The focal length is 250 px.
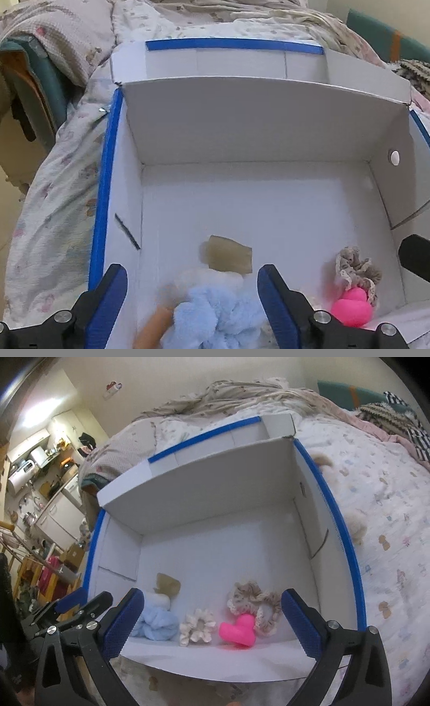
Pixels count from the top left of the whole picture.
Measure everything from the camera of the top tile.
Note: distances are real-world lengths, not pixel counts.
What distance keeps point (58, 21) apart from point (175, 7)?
0.92m

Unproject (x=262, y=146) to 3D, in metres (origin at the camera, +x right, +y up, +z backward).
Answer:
(0.055, 0.033, -0.284)

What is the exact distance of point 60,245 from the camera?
0.24 m

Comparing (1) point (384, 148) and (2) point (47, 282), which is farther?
(1) point (384, 148)

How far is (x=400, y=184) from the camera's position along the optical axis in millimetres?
258

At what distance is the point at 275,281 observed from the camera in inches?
3.74

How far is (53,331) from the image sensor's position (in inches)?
2.12

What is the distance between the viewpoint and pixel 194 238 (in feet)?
0.81

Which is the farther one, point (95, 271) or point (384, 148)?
point (384, 148)

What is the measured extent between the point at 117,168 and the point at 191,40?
1.062ft

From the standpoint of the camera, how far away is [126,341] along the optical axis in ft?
0.50

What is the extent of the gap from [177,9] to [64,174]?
1.16m

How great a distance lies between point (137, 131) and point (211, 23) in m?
1.08

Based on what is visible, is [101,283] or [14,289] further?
[14,289]

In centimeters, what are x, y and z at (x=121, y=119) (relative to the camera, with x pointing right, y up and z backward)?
(-7.6, 4.7, -19.1)

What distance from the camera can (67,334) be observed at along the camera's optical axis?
0.06 metres

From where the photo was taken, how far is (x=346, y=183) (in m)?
0.30
